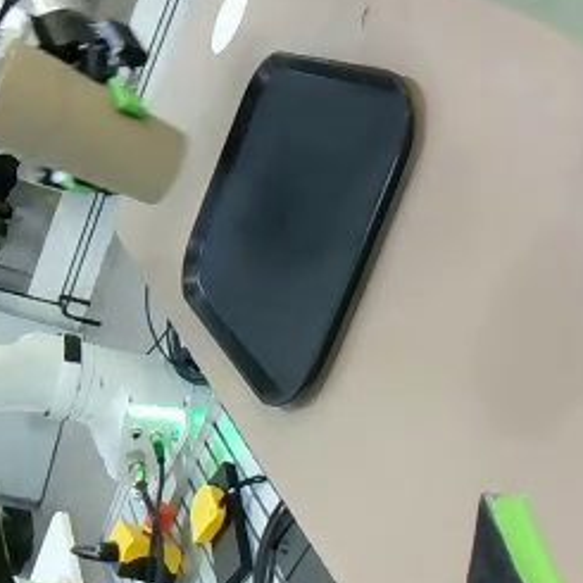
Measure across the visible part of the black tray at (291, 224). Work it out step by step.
Actual size ≈ 26.5 cm
Edge pixels: (236, 368), (349, 65)
Size in pixels = √((349 - 236)² + (368 - 65)²) = 323 px
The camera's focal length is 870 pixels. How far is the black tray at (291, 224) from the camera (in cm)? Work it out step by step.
Distance = focal length · actual size / size in pixels = 870 · 26.5 / 323 = 71.4 cm
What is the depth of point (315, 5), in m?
0.803
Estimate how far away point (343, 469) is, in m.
0.549
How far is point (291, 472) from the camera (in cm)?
61.0
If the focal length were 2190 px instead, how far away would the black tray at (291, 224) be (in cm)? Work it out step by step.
Distance = focal length · actual size / size in pixels = 2190 · 26.5 / 323 = 179.7 cm
